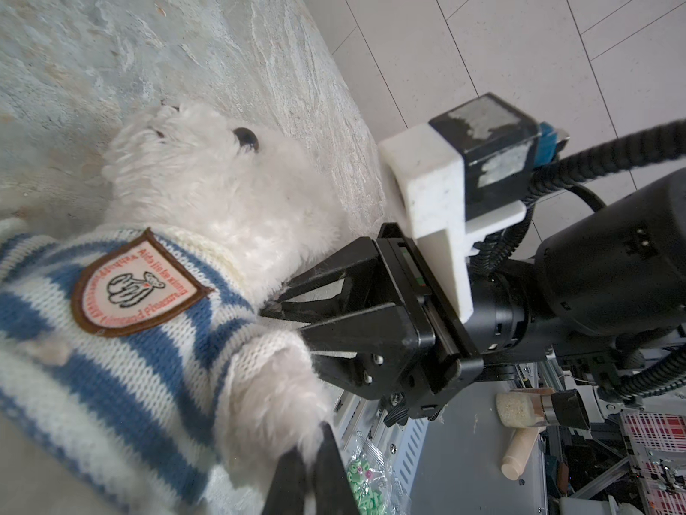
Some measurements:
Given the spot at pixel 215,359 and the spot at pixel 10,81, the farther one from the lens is the spot at pixel 10,81.
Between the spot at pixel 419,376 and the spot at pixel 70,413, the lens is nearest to the spot at pixel 70,413.
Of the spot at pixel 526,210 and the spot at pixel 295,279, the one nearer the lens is the spot at pixel 526,210.
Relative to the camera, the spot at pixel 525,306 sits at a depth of 7.0 inches.
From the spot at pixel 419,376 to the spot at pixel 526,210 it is 3.6 inches.
